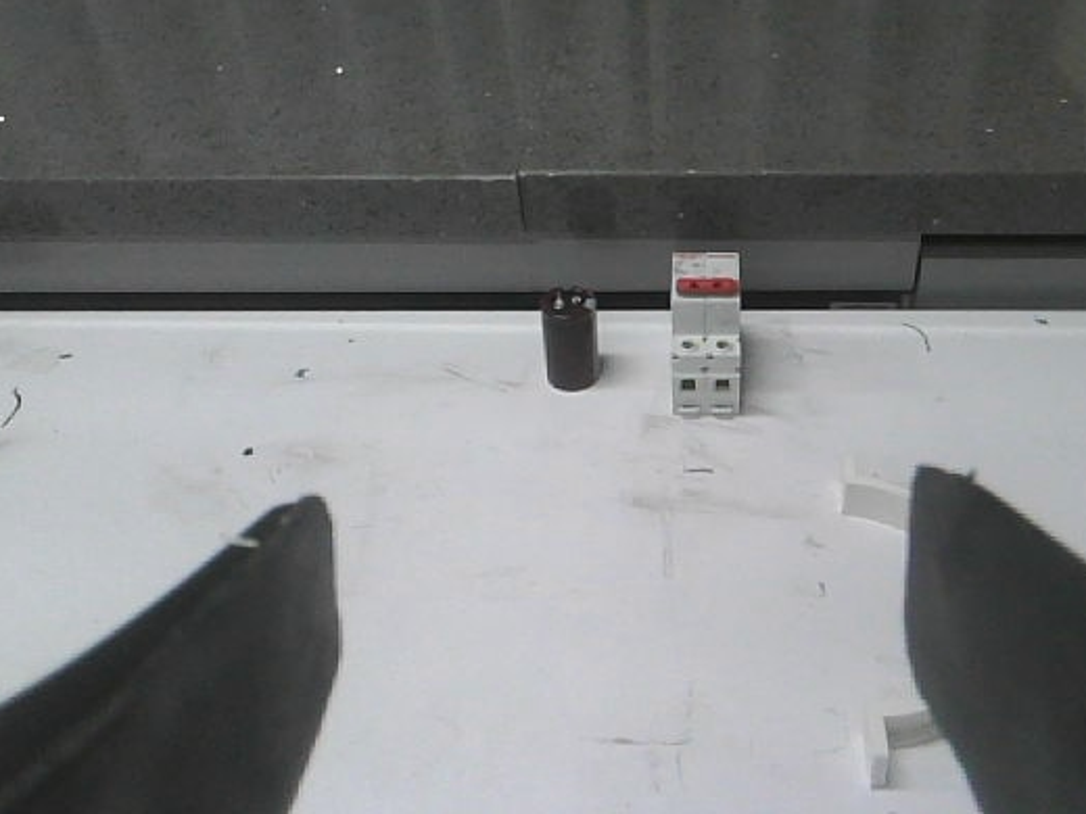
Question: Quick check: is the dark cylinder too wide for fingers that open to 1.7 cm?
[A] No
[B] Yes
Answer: [B]

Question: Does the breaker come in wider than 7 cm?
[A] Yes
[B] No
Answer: [B]

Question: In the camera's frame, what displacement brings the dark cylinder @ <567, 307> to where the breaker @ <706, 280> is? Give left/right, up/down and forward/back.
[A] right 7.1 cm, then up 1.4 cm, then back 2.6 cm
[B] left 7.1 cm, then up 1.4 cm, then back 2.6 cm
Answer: [A]

